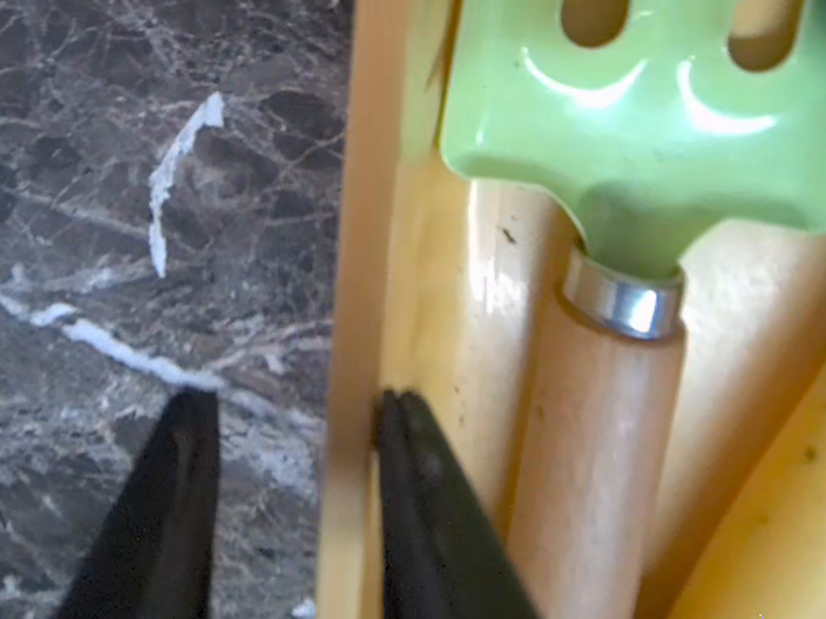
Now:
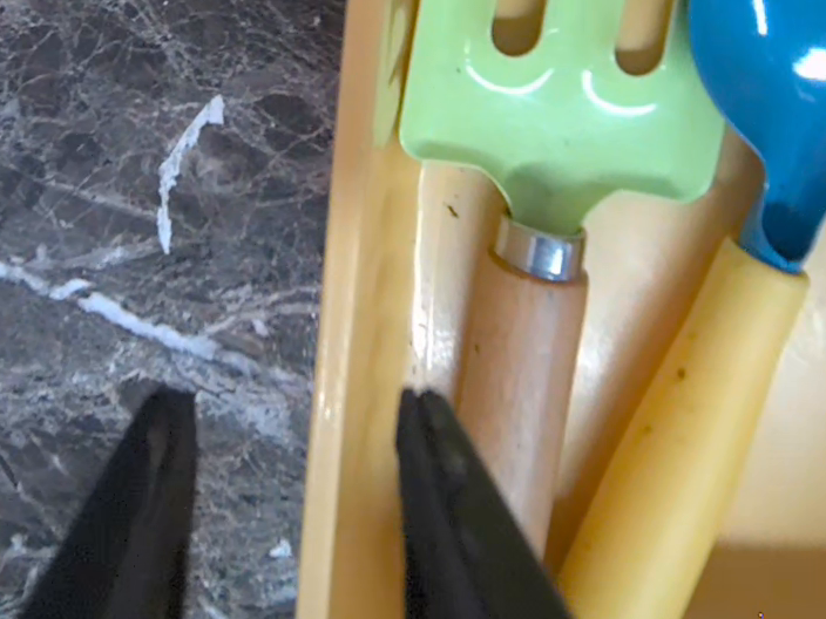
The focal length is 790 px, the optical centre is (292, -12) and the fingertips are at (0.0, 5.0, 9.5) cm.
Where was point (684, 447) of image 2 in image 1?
[814, 547]
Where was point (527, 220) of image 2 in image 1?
[605, 257]
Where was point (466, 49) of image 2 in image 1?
[526, 39]
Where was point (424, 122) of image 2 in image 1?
[471, 130]
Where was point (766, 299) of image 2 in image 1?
out of view
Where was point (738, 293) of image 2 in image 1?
out of view
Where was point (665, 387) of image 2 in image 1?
[788, 466]
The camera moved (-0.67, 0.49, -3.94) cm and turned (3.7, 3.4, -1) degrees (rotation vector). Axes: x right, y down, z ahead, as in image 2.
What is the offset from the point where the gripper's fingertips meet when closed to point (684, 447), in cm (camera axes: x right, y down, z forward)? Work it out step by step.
In image 1: (814, 547)
Lens distortion: small
Without the rotation = (814, 547) rotated by (-3.7, -3.4, 1) degrees = (762, 613)
Shift in y = 613 - 447 = 166 px
Pixels from centre = 613 - (-12) = 625 px
Depth = (focal length × move down - pixels from centre × move ahead) / shift = (790 × 0.49 - 625 × (-3.94)) / 166 = (387.1 - (-2462.5)) / 166 = 2849.6 / 166 = 17.2 cm
Right of the camera ≈ 8.6 cm
Down from the camera ≈ 9.4 cm
Offset = (right, down, depth) - fingertips = (8.6, 9.4, 17.2) - (0.0, 5.0, 9.5) = (8.6, 4.4, 7.7) cm
Between the fingers? no
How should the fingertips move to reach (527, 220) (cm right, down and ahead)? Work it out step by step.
In image 1: (605, 257)
Lens distortion: small
Without the rotation = (605, 257) rotated by (-3.7, -3.4, 1) degrees = (554, 314)
Shift in y = 314 - 220 = 94 px
Pixels from centre = 314 - (-12) = 326 px
Depth = (focal length × move down - pixels from centre × move ahead) / shift = (790 × 0.49 - 326 × (-3.94)) / 94 = (387.1 - (-1284.44)) / 94 = 1671.54 / 94 = 17.8 cm
Right of the camera ≈ 5.3 cm
Down from the camera ≈ 4.9 cm
Offset = (right, down, depth) - fingertips = (5.3, 4.9, 17.8) - (0.0, 5.0, 9.5) = (5.3, -0.1, 8.3) cm
Between the fingers? no
